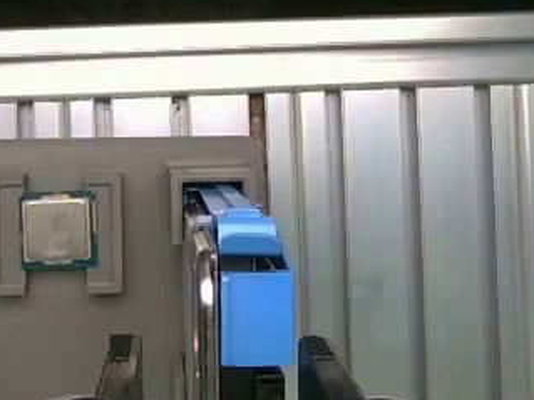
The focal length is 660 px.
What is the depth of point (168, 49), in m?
0.34
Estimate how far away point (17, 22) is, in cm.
115.6
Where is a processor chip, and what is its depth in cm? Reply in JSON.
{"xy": [57, 218], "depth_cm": 31.7}
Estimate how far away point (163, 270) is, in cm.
32.9
